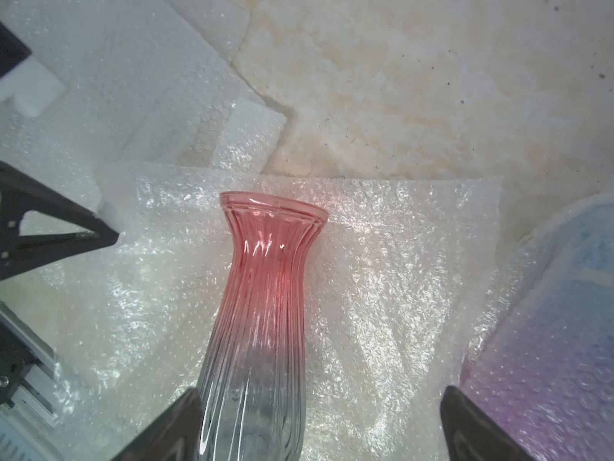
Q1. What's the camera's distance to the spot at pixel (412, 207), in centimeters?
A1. 26.5 cm

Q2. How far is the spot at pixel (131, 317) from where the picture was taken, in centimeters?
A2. 31.0 cm

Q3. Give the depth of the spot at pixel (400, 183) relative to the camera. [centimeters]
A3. 26.8 cm

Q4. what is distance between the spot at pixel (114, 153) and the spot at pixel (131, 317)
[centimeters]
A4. 17.8 cm

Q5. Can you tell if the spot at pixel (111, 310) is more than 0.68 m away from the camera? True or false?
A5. false

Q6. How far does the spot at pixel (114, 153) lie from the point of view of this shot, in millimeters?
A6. 318 mm

